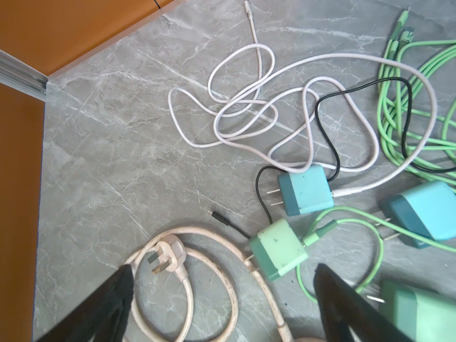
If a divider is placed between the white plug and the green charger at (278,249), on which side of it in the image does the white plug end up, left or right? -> left
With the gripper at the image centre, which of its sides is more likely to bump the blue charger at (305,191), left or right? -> right
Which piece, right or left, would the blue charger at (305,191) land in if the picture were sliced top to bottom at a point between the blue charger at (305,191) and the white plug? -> right
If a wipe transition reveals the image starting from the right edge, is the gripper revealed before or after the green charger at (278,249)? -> after
